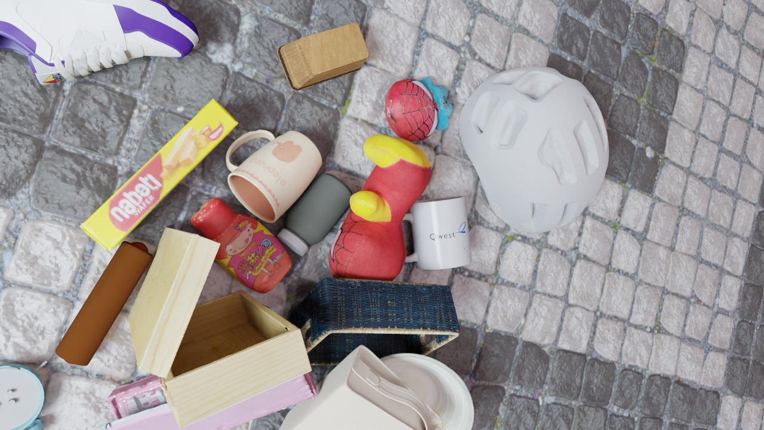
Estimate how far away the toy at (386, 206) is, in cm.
72.3
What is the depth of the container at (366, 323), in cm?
72.5
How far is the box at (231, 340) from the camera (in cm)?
58.1
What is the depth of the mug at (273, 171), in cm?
70.6
